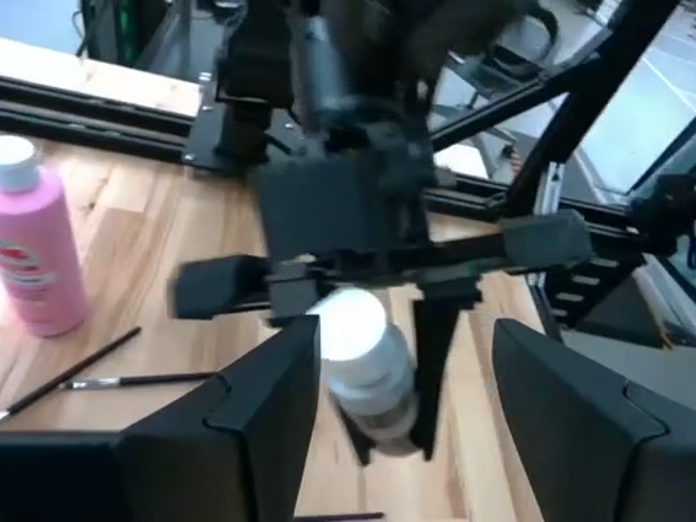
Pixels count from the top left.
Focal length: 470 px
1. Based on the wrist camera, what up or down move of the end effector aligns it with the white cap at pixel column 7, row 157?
2.2cm up
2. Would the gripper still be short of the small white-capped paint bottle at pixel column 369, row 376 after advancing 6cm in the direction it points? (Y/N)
N
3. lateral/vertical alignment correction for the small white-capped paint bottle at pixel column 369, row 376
1.0cm left, 3.3cm down
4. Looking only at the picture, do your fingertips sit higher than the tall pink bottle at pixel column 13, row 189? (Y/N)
N
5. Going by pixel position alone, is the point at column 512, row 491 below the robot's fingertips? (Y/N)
Y
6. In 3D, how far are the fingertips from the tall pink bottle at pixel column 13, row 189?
about 28.9cm
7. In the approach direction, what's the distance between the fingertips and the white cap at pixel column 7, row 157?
about 17.8cm
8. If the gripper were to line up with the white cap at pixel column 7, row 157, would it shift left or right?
left
